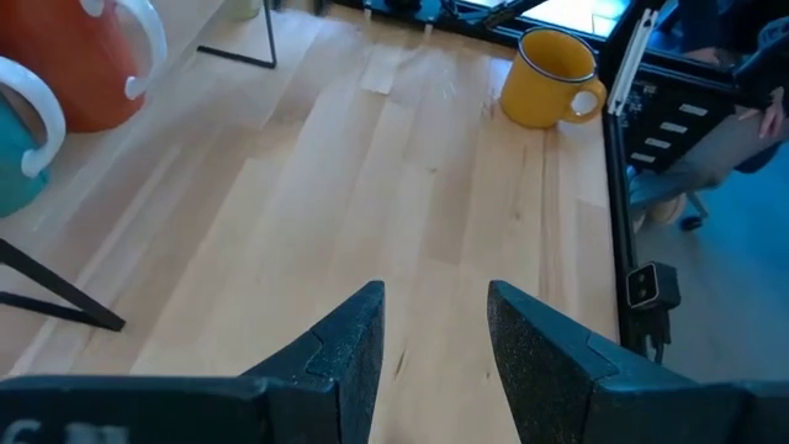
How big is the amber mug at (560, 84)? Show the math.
Real size ≈ 13.4 cm
Endpoints: (510, 68), (604, 99)
Size in the image = √((604 - 510)² + (99 - 68)²) = 99 px
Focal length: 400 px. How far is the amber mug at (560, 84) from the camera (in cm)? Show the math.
Distance = focal length · real size / size in the image = 400 · 13.4 / 99 = 54.1 cm
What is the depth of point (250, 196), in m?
0.47
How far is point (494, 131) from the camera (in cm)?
58.2
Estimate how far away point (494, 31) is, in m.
0.68
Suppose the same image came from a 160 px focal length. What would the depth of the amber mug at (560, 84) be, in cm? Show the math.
Distance = focal length · real size / size in the image = 160 · 13.4 / 99 = 21.7 cm
